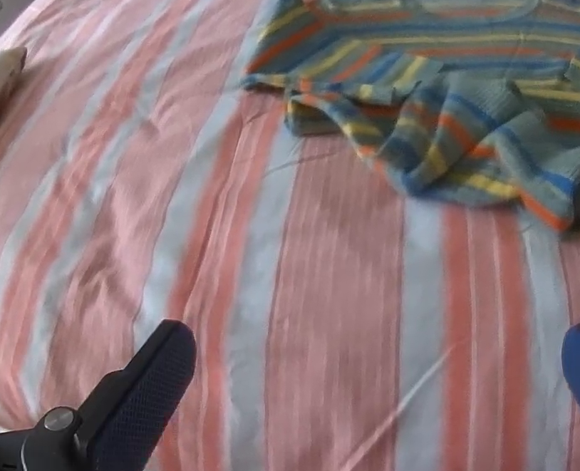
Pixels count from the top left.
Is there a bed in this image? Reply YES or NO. YES
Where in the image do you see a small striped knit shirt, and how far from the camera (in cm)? (472,91), 29.4cm
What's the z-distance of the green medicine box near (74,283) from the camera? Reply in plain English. I can't find the green medicine box in this picture.
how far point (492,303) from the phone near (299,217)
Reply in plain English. I can't answer that: there isn't a phone in the photo.
